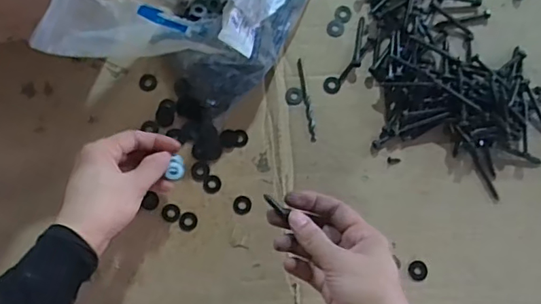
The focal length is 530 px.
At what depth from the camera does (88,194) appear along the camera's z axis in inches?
16.43

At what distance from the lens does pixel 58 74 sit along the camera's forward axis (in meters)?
0.568

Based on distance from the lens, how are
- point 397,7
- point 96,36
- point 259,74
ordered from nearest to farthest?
1. point 96,36
2. point 259,74
3. point 397,7

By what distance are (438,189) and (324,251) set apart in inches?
8.30

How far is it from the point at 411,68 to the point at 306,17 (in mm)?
131

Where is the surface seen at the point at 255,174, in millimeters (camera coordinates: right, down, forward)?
(-16, 23, 549)

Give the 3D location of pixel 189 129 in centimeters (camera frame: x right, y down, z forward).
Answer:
(-8.6, -2.3, 55.8)

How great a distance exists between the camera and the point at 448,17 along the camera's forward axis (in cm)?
60.0

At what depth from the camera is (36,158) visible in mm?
548

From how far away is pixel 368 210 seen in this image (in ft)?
1.798

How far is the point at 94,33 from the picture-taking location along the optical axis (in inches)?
18.69

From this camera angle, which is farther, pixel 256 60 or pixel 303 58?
pixel 303 58

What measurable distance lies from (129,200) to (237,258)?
0.463 feet

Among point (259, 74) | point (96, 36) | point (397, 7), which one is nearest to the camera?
point (96, 36)

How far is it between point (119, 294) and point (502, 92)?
44.1 centimetres

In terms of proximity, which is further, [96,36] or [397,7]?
[397,7]

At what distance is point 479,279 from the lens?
1.758 ft

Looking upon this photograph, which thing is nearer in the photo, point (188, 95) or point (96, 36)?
point (96, 36)

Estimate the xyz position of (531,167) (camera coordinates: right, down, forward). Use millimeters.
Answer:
(282, 17, 567)

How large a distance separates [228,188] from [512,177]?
0.998 feet

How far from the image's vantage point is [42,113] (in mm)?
559

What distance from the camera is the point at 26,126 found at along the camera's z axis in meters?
0.552

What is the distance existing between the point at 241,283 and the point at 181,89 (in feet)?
0.700
